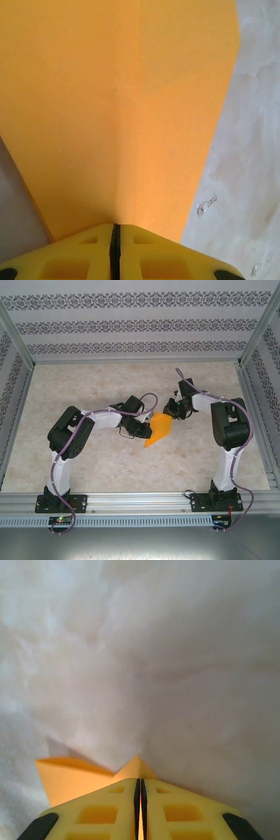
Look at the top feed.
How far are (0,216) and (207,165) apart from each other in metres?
0.083

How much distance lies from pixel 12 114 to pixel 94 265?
0.128 ft

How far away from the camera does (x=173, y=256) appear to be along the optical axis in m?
0.072

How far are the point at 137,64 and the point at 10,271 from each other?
0.205ft

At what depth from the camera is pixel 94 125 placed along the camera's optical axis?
0.252 ft

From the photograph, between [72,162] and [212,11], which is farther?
[212,11]

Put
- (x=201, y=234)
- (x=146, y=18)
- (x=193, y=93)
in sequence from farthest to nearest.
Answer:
(x=201, y=234), (x=193, y=93), (x=146, y=18)

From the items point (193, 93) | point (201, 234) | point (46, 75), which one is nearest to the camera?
point (46, 75)

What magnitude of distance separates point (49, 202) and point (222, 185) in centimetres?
8.4

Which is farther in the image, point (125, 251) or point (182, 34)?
point (182, 34)

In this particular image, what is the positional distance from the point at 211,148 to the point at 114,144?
0.055 metres

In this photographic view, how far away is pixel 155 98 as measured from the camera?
9.2 centimetres

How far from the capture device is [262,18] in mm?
134

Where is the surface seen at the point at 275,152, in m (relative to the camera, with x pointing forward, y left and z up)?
(0.163, -0.072, -0.007)

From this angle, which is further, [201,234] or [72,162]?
[201,234]

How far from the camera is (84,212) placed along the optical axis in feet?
0.268

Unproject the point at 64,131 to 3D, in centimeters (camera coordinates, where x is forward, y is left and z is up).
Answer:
(7.1, 1.9, 0.2)

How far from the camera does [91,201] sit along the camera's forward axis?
82mm

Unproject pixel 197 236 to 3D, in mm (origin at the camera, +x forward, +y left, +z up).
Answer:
(127, -24, -41)

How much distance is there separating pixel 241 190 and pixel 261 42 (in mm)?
69

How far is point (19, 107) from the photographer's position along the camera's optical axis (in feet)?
0.210

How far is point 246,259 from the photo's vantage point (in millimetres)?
161

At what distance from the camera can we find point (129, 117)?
8.5cm
